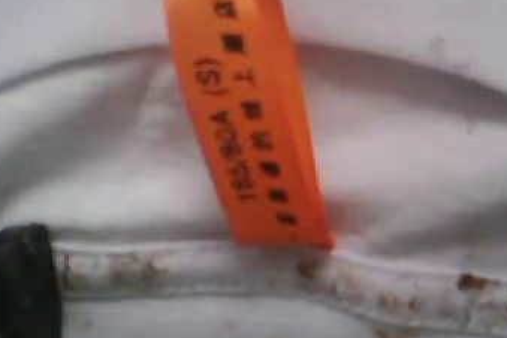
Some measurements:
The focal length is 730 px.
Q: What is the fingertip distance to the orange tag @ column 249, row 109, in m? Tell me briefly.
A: Right now, the orange tag @ column 249, row 109 is 0.035 meters from the gripper tips.
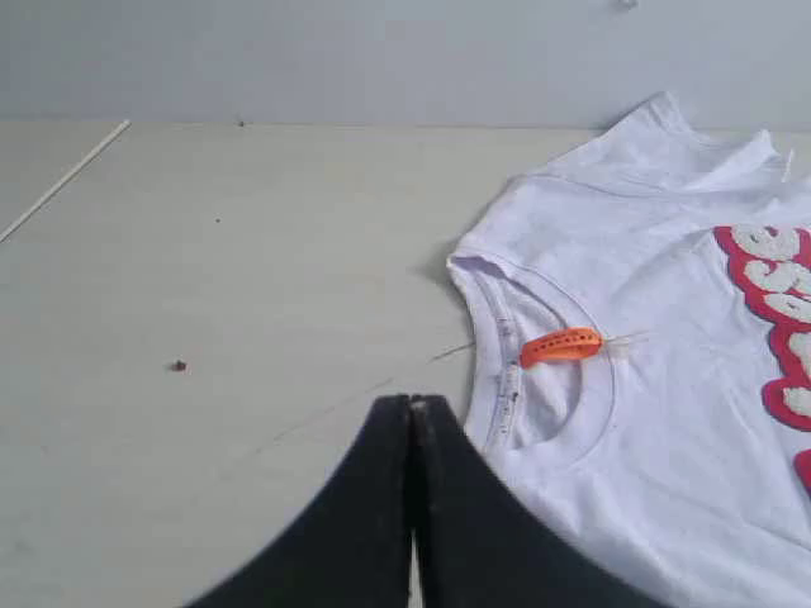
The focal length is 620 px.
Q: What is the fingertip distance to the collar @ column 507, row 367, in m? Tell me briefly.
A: Right now, the collar @ column 507, row 367 is 0.261 meters from the gripper tips.
